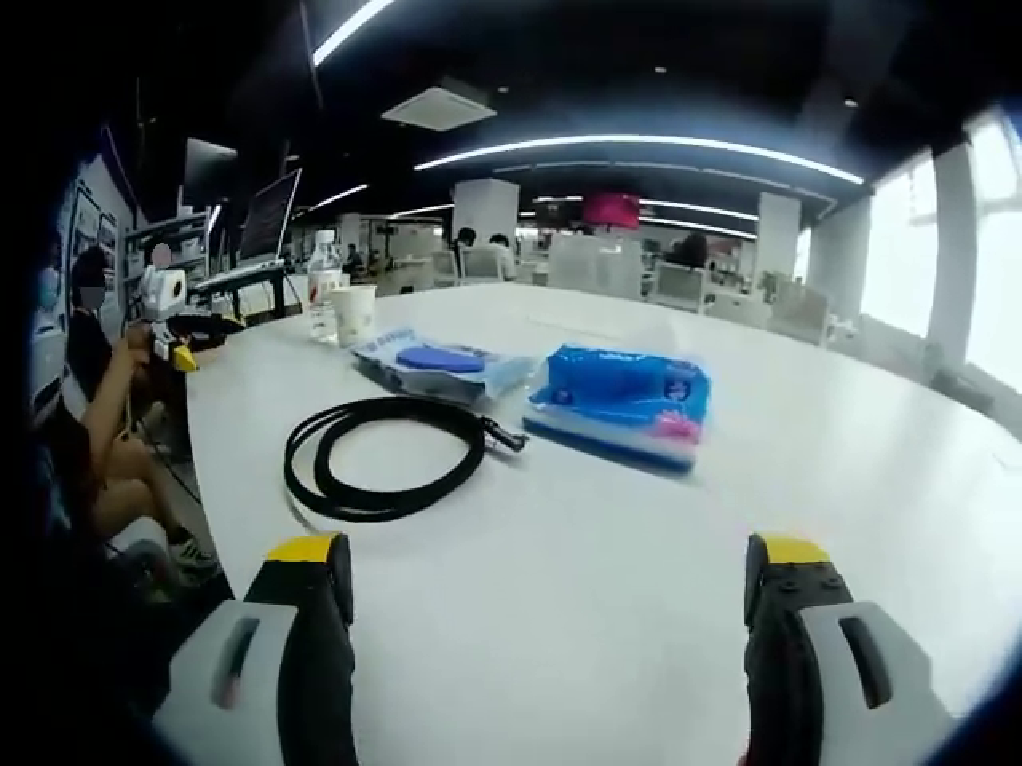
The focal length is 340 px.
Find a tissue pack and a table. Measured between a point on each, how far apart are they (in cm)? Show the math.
Tissue pack: at (621, 399), depth ≈ 25.2 cm
Table: at (639, 559), depth ≈ 15.3 cm
Offset in the image plane ≈ 7.9 cm
Depth offset = 25.2 - 15.3 = 9.9 cm
Distance = √(offset in the image plane² + depth offset²) = √(7.9² + 9.9²) = 12.7 cm
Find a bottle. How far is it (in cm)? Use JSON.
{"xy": [323, 289], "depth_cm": 42.1}
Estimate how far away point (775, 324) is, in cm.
215.1
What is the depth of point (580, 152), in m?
4.119
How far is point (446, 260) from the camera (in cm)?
300.0
